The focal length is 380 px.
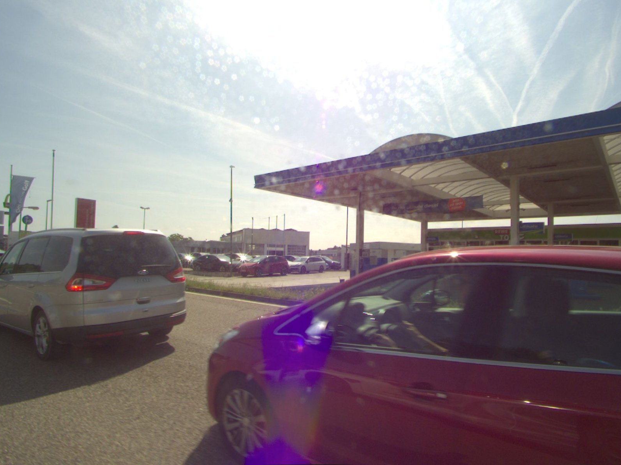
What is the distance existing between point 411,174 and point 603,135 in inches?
366

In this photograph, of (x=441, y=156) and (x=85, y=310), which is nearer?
(x=85, y=310)

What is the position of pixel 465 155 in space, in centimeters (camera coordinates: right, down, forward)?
(552, -263, 1368)

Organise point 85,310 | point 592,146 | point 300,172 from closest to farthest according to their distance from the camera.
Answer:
point 85,310 → point 592,146 → point 300,172

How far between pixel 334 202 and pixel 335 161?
8591 millimetres

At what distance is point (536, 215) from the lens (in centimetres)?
2920

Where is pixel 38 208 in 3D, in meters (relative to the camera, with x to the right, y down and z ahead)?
(-19.30, -1.67, 26.82)

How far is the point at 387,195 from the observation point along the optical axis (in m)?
22.8

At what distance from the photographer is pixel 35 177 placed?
31229 mm

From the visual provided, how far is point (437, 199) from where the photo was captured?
23705 millimetres

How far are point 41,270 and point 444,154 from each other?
12860 millimetres

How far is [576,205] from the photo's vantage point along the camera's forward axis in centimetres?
2403

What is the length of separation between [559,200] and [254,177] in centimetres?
1787

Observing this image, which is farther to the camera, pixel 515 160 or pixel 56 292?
pixel 515 160

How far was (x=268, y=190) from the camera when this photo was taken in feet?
70.8

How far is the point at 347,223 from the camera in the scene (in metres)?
43.4

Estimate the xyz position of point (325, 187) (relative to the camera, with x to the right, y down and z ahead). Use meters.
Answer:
(0.78, -2.33, 20.66)

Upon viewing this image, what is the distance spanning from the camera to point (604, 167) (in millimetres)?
14845

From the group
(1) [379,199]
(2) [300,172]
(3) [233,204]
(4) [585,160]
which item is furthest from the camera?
(3) [233,204]

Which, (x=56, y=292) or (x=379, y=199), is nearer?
(x=56, y=292)

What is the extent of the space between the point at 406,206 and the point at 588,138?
9.87 m

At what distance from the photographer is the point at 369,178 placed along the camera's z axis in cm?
1822

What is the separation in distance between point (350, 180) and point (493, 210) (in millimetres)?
17981
